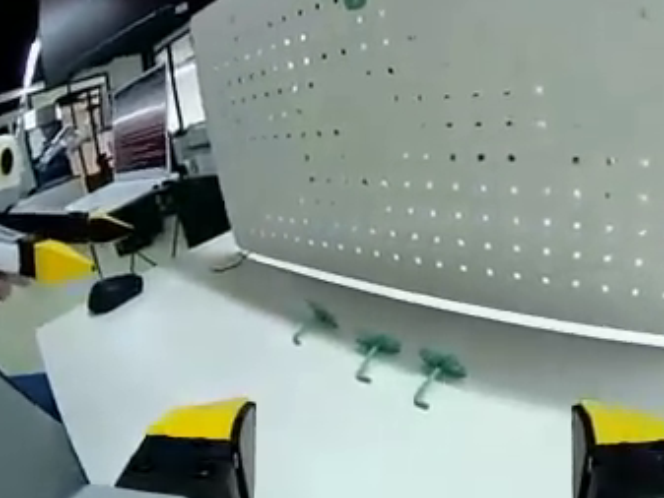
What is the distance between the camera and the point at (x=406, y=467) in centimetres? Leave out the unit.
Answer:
23.9
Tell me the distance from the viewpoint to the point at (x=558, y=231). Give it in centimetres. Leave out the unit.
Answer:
28.7
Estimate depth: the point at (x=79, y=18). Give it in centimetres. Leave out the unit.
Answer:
73.8
